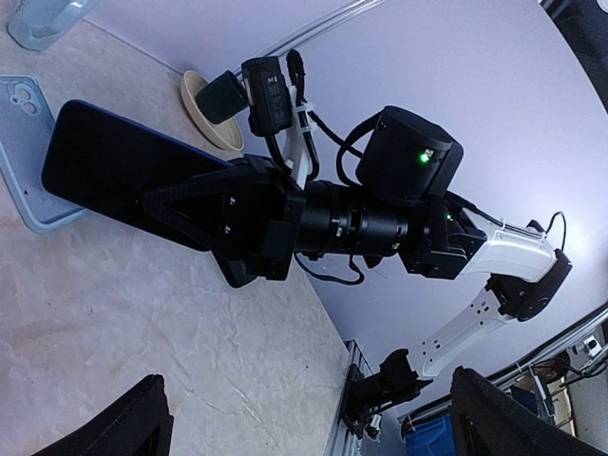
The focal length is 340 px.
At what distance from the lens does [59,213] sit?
0.719 ft

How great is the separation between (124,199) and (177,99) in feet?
1.36

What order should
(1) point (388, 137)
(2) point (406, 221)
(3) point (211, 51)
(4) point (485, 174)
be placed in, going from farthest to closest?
(4) point (485, 174) > (3) point (211, 51) > (2) point (406, 221) > (1) point (388, 137)

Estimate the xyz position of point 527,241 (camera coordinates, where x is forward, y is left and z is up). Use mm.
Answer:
(342, -267, -16)

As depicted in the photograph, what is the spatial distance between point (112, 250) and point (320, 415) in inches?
14.61

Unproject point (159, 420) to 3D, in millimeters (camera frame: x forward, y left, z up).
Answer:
(84, 44, -58)

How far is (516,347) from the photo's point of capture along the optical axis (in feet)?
2.34

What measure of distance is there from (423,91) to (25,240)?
0.81 m

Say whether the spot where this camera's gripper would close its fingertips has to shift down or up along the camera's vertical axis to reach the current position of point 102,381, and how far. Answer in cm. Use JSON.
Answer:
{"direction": "down", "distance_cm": 5.5}

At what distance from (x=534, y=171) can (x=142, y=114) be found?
829mm

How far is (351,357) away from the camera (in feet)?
2.35

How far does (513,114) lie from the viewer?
2.234ft

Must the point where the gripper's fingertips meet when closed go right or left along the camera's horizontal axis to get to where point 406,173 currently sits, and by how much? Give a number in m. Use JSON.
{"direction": "right", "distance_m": 0.073}

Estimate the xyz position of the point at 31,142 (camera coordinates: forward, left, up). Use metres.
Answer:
(0.212, 0.232, 0.073)

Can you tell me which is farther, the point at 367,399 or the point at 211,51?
the point at 211,51

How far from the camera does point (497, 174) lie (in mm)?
703

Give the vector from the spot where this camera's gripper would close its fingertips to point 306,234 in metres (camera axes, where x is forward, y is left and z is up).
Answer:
(0.149, 0.000, 0.047)

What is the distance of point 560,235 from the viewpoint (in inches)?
26.49

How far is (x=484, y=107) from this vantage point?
0.70 meters

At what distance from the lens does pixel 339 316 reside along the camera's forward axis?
808 mm

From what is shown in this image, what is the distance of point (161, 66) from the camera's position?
0.55 m

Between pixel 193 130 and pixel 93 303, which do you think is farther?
pixel 193 130

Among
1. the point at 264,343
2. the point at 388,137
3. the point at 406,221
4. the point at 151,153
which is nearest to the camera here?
the point at 151,153

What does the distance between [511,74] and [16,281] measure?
0.97 metres

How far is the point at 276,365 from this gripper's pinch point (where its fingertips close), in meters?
0.35

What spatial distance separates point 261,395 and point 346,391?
0.28 meters
